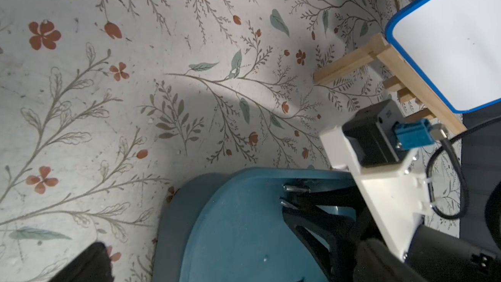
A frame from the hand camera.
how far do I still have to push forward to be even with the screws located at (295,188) 14 centimeters
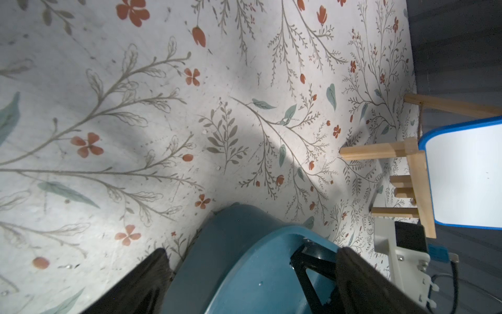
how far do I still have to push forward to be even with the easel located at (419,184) 11 centimeters
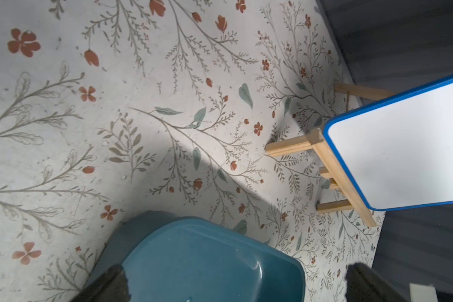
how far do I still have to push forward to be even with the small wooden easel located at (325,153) 17 centimeters
